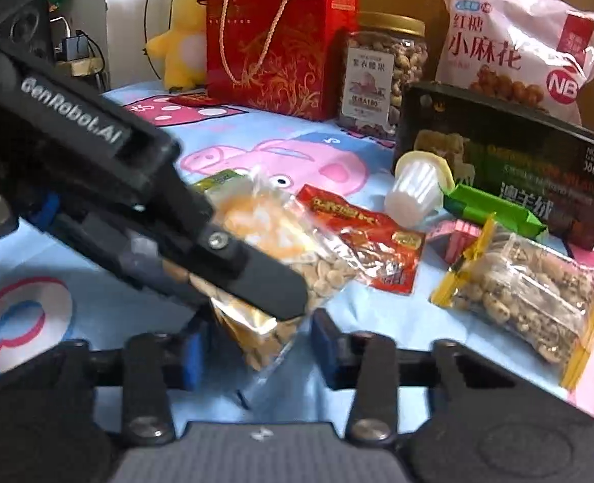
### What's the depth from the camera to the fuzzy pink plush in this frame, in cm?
The camera can't see the fuzzy pink plush from here.

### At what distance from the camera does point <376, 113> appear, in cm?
43.3 centimeters

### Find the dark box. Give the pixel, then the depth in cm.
<513, 161>, 25.9 centimeters

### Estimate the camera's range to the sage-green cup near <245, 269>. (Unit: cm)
This image doesn't seem to have a sage-green cup in it.

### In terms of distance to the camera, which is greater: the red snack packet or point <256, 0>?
Point <256, 0>

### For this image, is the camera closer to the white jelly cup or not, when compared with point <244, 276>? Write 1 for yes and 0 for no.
0

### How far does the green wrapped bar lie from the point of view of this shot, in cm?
20.7 centimeters

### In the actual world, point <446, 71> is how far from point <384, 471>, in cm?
46.9 centimeters

